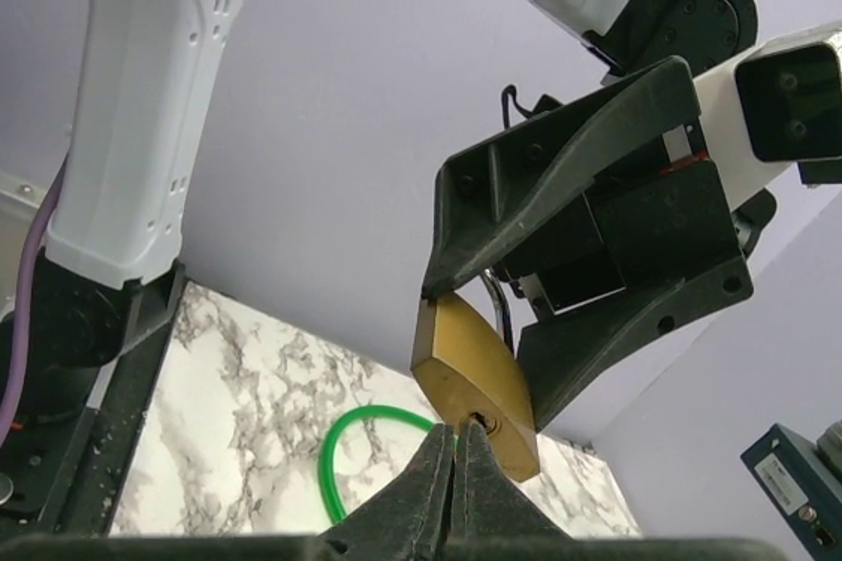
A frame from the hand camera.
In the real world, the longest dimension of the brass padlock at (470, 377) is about 0.065 m.
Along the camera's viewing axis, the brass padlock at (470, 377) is 0.170 m out.
